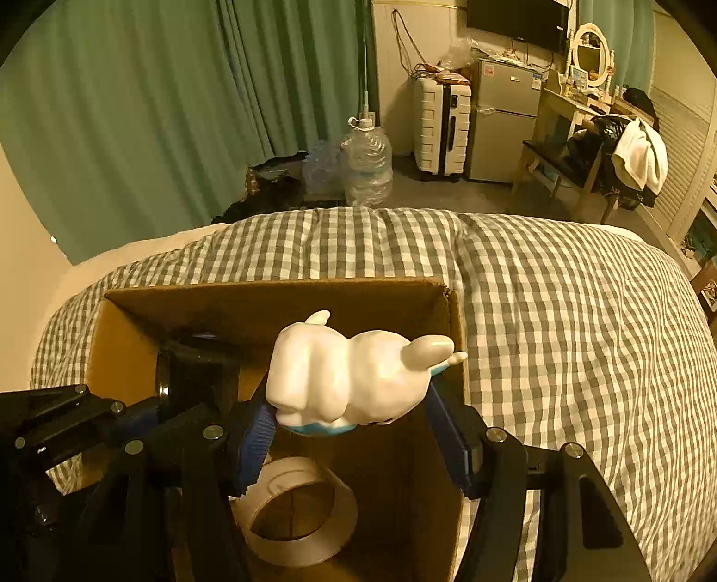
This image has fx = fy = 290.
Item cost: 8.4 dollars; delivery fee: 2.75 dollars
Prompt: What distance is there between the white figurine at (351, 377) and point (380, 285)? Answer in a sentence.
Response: As the crow flies, the white figurine at (351, 377) to point (380, 285) is 2.0 in.

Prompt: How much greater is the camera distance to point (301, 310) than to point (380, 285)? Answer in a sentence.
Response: Along the optical axis, point (301, 310) lies beyond point (380, 285) by 0.8 in.

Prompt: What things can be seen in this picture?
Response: There is a white figurine, a cardboard box, a white ring, a checked quilt, green curtains, a large clear water bottle, a suitcase, a small fridge, a television, a mirror, a desk and a chair.

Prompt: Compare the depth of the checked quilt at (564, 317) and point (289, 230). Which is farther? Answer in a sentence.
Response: Comparing point (289, 230) and the checked quilt at (564, 317), the more distant object is point (289, 230).

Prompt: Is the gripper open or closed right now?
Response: The gripper's fingers are closed around an object, holding it between them.

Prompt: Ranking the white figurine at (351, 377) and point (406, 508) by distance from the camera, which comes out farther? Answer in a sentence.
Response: Of the pair the white figurine at (351, 377) and point (406, 508), the one farther out is point (406, 508).

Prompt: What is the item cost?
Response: 8.4 dollars

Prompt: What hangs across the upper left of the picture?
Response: Green curtains

